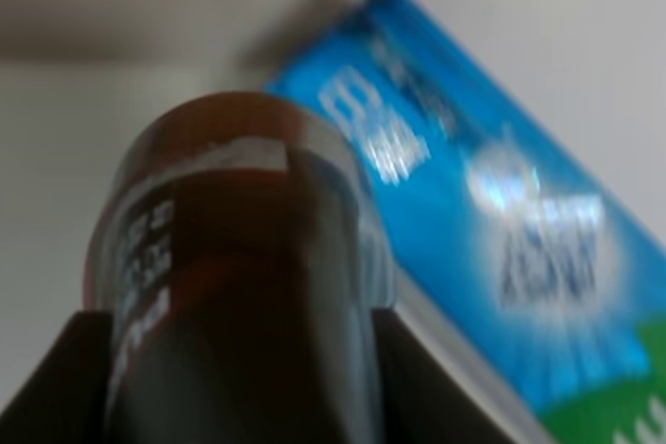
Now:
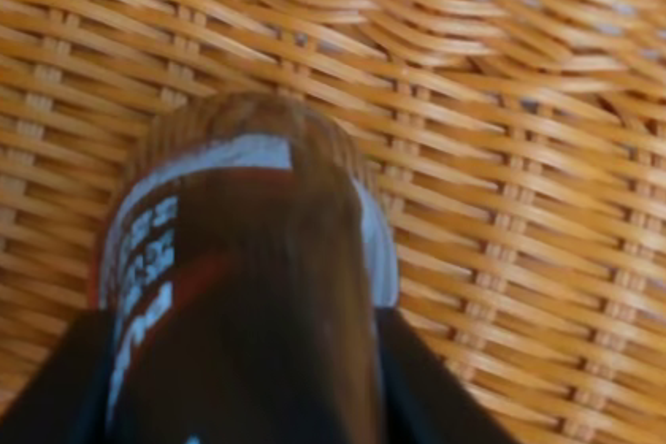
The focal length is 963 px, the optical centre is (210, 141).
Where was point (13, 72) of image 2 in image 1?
out of view
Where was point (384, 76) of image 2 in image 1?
out of view
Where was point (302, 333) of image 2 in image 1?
on the gripper
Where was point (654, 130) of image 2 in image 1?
out of view
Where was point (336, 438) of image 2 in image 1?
on the gripper
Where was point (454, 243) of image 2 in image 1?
out of view
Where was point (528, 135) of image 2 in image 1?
out of view
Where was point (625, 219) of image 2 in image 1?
out of view
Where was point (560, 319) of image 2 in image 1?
out of view
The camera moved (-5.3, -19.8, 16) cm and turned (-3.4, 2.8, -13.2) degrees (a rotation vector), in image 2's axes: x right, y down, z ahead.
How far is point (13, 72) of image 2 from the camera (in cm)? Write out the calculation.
Match in image 1: out of view, so can't triangulate
Depth by eye ≈ 19.2 cm
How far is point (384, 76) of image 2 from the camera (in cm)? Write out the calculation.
Match in image 1: out of view, so can't triangulate
Depth by eye ≈ 18.9 cm
